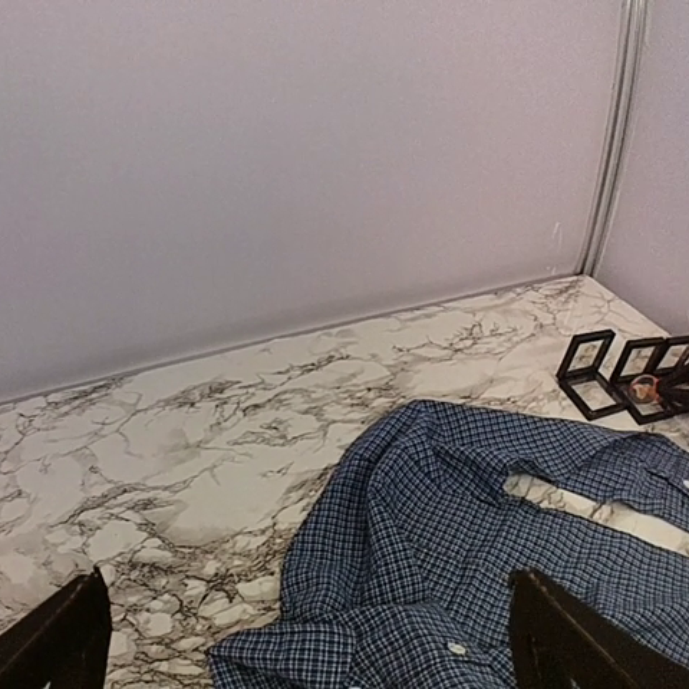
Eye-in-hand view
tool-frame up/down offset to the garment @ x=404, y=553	down by 20.3 centimeters
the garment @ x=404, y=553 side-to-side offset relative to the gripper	right by 7.7 centimeters
